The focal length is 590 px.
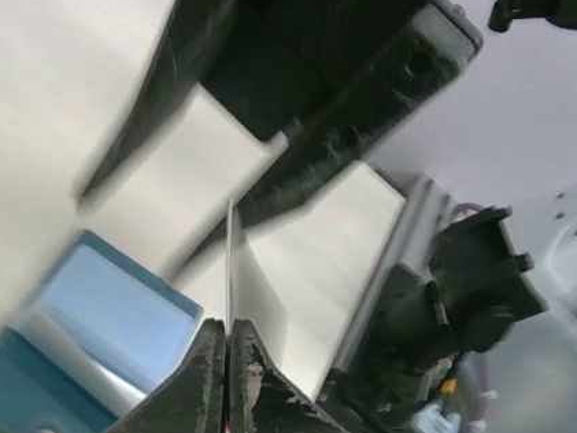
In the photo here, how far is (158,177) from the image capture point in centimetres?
49.0

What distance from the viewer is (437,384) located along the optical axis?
0.528 meters

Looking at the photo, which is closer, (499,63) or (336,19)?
(336,19)

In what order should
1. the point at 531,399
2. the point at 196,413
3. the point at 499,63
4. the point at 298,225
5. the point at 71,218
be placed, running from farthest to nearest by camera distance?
the point at 499,63
the point at 531,399
the point at 298,225
the point at 71,218
the point at 196,413

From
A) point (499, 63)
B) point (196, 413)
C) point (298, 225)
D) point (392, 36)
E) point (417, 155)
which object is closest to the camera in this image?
point (196, 413)

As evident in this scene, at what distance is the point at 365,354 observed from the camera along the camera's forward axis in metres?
0.497

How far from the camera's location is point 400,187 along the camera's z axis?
77.6 cm

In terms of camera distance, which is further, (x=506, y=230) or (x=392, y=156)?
(x=392, y=156)

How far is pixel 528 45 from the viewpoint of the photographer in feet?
2.236

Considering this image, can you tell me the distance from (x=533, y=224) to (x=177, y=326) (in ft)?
0.861

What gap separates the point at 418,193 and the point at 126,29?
388mm

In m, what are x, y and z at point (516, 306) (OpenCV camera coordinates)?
(0.165, 0.066, 0.443)

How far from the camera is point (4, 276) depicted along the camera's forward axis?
0.355 m

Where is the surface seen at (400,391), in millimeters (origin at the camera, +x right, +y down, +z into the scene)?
(93, 146, 493)

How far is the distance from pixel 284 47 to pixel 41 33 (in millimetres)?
382

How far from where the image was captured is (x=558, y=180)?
74.7cm

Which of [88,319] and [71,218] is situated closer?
[88,319]

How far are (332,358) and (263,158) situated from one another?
21.4 centimetres

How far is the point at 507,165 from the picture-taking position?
75.8cm

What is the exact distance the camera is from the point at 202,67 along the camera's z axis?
0.214 metres

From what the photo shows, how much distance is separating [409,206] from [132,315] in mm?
417

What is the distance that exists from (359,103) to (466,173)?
627mm

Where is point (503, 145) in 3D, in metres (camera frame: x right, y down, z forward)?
(0.258, -0.084, 0.748)
